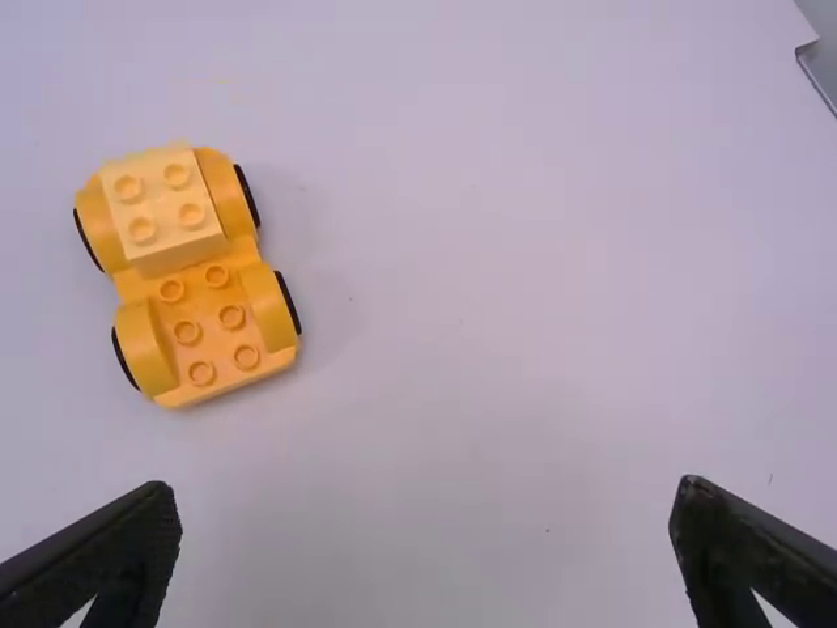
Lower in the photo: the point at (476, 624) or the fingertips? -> the point at (476, 624)
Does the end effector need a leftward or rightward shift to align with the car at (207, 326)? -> left
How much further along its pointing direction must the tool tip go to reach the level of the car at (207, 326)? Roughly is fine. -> around 9 centimetres
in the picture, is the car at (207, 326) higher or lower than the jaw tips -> higher
